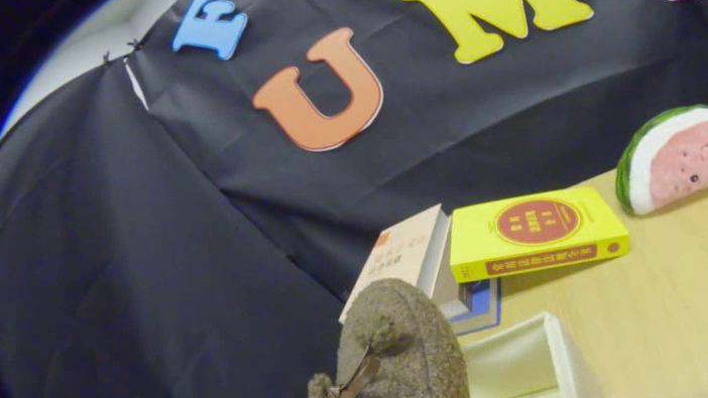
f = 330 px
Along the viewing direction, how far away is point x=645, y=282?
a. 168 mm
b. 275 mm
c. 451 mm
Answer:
b
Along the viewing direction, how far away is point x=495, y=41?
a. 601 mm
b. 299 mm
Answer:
a
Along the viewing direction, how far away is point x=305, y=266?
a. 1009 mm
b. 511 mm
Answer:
a
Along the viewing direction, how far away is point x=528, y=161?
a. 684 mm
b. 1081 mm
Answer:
a
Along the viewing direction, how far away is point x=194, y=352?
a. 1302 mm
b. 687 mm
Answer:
b
